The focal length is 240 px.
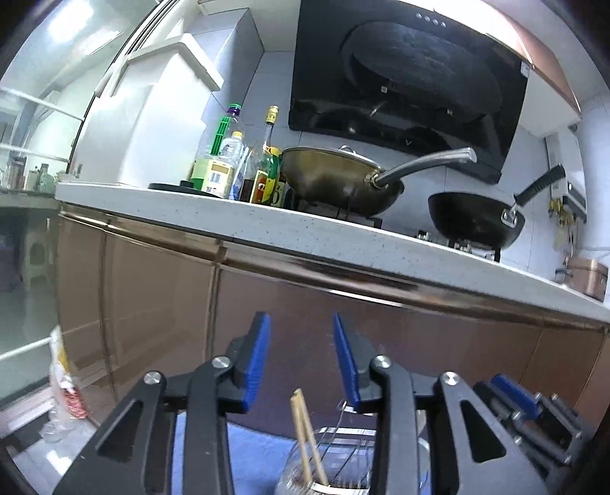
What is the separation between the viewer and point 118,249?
1.000 ft

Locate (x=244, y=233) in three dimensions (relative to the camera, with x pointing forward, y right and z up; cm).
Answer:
(27.0, -6.9, 2.7)

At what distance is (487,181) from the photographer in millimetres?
710

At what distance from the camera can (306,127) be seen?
2.514 ft

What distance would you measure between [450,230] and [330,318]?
461mm

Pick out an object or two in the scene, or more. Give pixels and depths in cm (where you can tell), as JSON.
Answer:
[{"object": "black wok", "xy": [477, 221], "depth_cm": 44.5}, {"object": "blue mat", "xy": [252, 457]}, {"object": "clear glass jar", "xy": [324, 461]}, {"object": "speckled white tabletop", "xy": [267, 225], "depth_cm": 26.5}, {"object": "brown cabinet doors", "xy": [153, 305], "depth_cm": 30.2}, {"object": "brass-coloured wok", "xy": [339, 179], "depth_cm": 47.2}]

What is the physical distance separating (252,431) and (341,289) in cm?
27.2

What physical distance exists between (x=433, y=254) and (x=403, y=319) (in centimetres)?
8.7

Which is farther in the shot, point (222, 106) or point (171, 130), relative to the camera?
point (222, 106)

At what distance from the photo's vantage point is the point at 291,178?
0.532 metres

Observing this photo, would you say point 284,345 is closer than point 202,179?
Yes

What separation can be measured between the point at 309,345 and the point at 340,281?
9.0 centimetres

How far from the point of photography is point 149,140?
0.334 meters

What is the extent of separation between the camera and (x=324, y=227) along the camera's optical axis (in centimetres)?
25.8

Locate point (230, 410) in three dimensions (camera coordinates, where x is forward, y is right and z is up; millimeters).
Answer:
(67, -25, -55)

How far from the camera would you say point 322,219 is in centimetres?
25.7

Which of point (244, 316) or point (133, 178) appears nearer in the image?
point (244, 316)

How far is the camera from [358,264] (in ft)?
0.845
